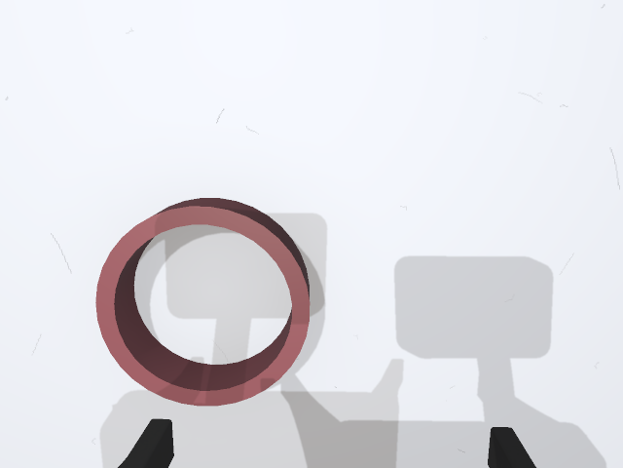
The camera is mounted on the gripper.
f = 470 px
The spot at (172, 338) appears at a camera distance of 0.23 m.
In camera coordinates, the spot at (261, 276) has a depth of 0.23 m.
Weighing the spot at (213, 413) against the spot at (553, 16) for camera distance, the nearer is the spot at (553, 16).
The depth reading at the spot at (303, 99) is 0.21 m.
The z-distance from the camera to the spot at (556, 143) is 0.21 m.
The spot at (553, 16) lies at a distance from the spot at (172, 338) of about 0.23 m.
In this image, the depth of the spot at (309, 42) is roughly 0.20 m.
